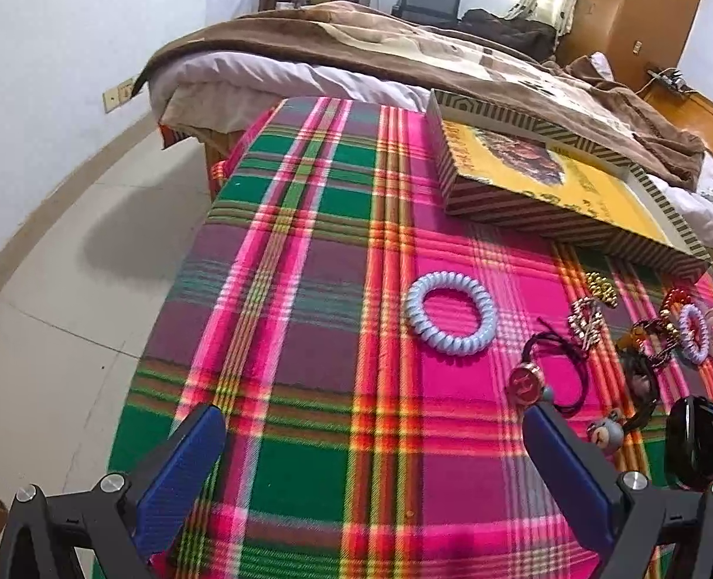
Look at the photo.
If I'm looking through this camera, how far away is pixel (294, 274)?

0.200 m

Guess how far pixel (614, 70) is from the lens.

1.443 m

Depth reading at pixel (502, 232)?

0.259 m

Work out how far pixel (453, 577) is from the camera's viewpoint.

0.104 m

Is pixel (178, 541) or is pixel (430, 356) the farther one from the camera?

pixel (430, 356)

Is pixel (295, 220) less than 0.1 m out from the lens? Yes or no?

no

